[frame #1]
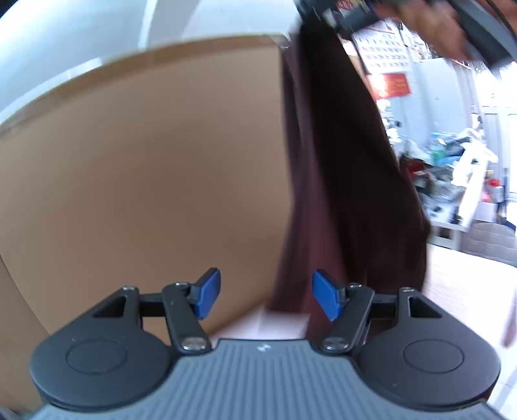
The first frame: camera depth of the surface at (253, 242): 43.0cm
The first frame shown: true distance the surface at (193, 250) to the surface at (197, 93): 24.9cm
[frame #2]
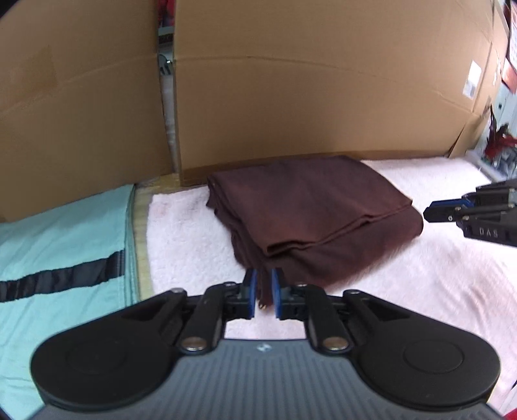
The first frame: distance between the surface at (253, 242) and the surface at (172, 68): 33.0cm
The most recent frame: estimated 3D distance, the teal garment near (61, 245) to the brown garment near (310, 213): 30.0cm
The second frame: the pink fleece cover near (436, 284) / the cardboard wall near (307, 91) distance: 28.2cm
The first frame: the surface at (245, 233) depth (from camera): 41.7cm
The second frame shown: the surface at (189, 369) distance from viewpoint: 5.1cm
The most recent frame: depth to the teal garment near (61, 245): 21.9cm
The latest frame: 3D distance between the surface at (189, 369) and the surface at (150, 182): 31.5cm
